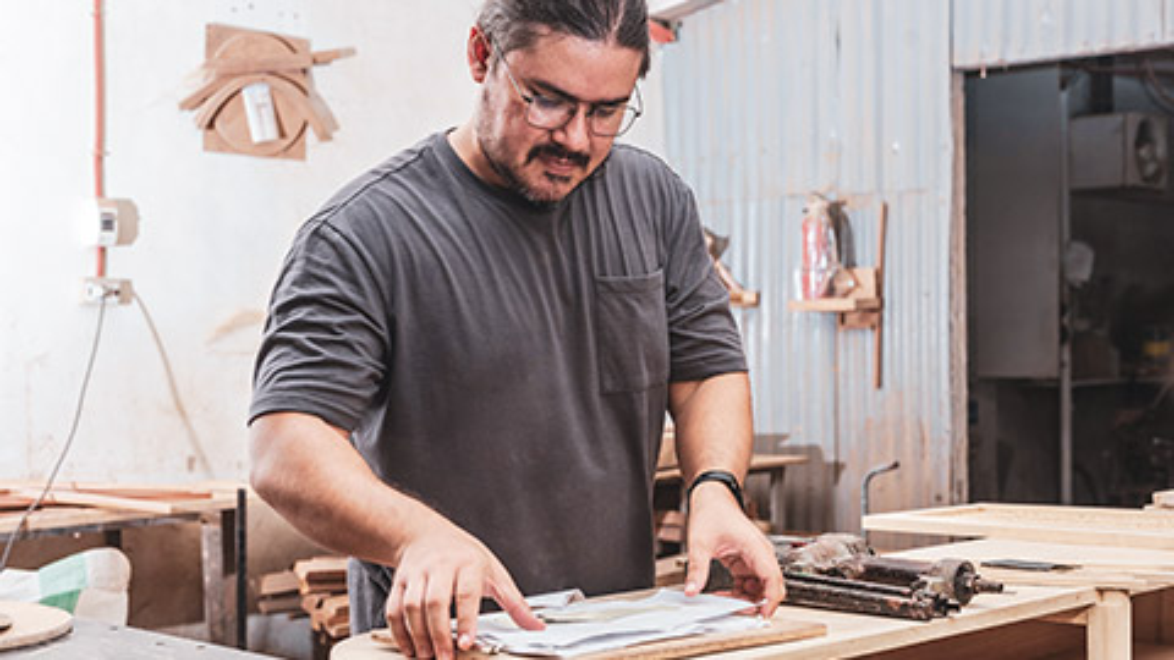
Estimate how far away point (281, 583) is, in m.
5.102
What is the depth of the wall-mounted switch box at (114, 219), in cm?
520.3
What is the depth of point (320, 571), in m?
4.930
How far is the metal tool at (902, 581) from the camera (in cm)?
186.1
